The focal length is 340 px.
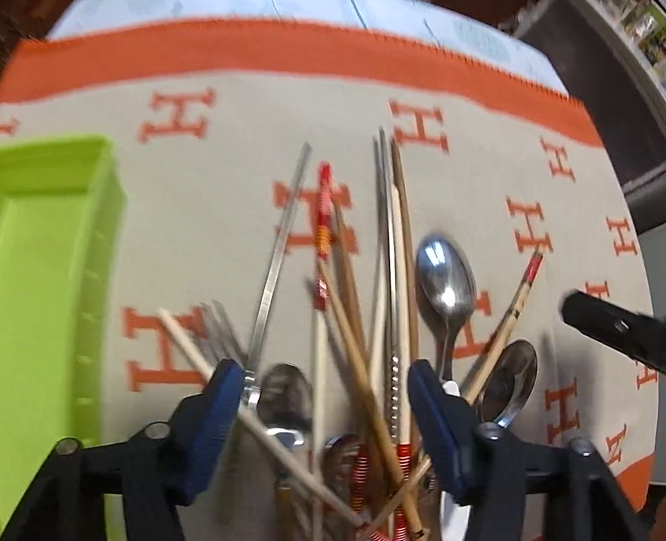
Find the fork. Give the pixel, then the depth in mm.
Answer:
(220, 329), 152 mm

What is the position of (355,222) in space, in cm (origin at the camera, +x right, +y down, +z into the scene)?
(1.3, -2.7, 18.5)

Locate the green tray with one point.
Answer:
(19, 313)

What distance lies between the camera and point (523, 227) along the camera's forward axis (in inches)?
8.60

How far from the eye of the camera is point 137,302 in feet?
0.480

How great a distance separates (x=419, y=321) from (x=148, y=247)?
0.150 m

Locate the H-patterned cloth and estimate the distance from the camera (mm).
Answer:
(226, 95), 195 mm

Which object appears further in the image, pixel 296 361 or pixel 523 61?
pixel 523 61

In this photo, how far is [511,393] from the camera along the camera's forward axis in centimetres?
16.8

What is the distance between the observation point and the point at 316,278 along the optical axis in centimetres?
17.1

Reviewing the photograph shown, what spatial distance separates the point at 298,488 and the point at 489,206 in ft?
0.696

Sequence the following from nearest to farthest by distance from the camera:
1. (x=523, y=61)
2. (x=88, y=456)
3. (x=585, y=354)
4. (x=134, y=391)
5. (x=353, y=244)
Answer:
(x=88, y=456) → (x=134, y=391) → (x=353, y=244) → (x=585, y=354) → (x=523, y=61)

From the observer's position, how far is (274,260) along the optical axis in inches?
6.66

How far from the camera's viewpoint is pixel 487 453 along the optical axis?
6.6 cm

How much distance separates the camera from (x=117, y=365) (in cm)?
13.5

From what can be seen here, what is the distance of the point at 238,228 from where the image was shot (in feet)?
0.557

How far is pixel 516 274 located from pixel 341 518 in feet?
0.602

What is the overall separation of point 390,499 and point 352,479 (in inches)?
0.85

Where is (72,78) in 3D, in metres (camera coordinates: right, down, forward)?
(-0.208, -0.156, 0.173)

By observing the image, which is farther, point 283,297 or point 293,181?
point 293,181
